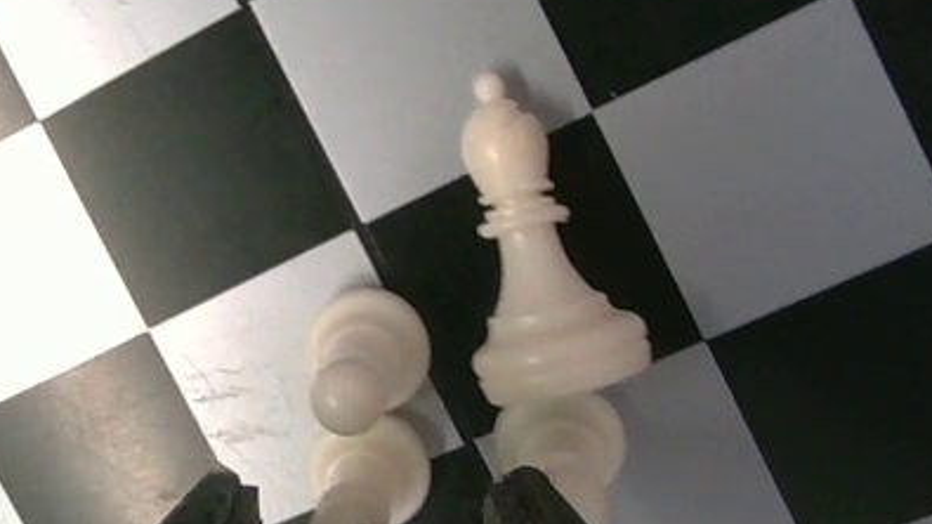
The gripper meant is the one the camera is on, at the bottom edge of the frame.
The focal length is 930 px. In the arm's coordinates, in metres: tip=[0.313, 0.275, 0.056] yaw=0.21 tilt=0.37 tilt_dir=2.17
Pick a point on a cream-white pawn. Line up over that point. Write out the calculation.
Cream-white pawn: at (371, 480)
Going straight down, the gripper lands at: (385, 471)
Error right in the image ≈ -0.002 m
Error up in the image ≈ -0.001 m
Image right, in the arm's axes = (cos(yaw), sin(yaw)) = (cos(0.21), sin(0.21)) = (0.978, 0.208)
Image up, in the arm's axes = (-sin(yaw), cos(yaw)) = (-0.208, 0.978)
Move = error right × image right + error up × image up = -0.002 × (0.978, 0.208) + (-0.001) × (-0.208, 0.978) = (-0.002, -0.001) m
Goal = tip + move = (0.313, 0.275) + (-0.002, -0.001) = (0.311, 0.274) m
Length of the move = √((-0.002)² + (-0.001)²) = 0.002 m
Lined up already (within 0.02 m)? 0.002 < 0.02, so yes
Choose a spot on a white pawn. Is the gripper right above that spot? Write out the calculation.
White pawn: at (366, 343)
Going straight down, the gripper lands at: (385, 471)
Error right in the image ≈ -0.003 m
Error up in the image ≈ 0.014 m
Image right, in the arm's axes = (cos(yaw), sin(yaw)) = (cos(0.21), sin(0.21)) = (0.978, 0.208)
Image up, in the arm's axes = (-sin(yaw), cos(yaw)) = (-0.208, 0.978)
Move = error right × image right + error up × image up = -0.003 × (0.978, 0.208) + 0.014 × (-0.208, 0.978) = (-0.006, 0.013) m
Goal = tip + move = (0.313, 0.275) + (-0.006, 0.013) = (0.307, 0.288) m
Length of the move = √((-0.006)² + 0.013²) = 0.014 m
Lined up (within 0.02 m)? 0.014 < 0.02, so yes
